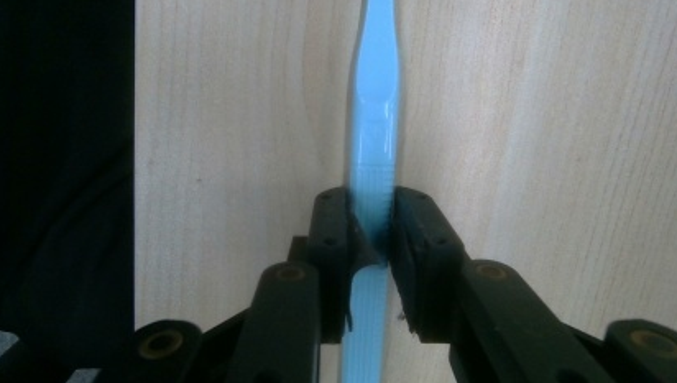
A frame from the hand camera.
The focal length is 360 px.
The spot at pixel column 460, row 314 sits 7.2 cm from the camera.
The spot at pixel column 472, row 244 appears at a camera distance of 13.5 cm.
The spot at pixel column 337, row 48 has a depth from the camera of 11.8 cm.
